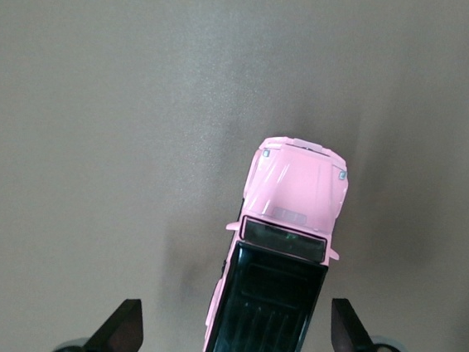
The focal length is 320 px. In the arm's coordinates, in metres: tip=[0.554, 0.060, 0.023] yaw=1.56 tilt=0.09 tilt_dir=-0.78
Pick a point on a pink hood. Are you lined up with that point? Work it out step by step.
Pink hood: at (292, 193)
Going straight down, the gripper lands at: (237, 304)
Gap right in the picture ~ 0.028 m
Gap up in the picture ~ 0.056 m
Picture right, in the arm's axes = (cos(yaw), sin(yaw)) = (cos(1.56), sin(1.56)) = (0.011, 1.000)
Picture up, in the arm's axes = (-sin(yaw), cos(yaw)) = (-1.000, 0.011)
Move = gap right * picture right + gap up * picture up = 0.028 * (0.011, 1.000) + 0.056 * (-1.000, 0.011) = (-0.056, 0.029) m
New position = tip + move = (0.554, 0.060) + (-0.056, 0.029) = (0.498, 0.089) m
Distance to move = sqrt((-0.056)**2 + 0.029**2) = 0.063 m
Lined up (within 0.02 m)? 0.063 >= 0.02, so no
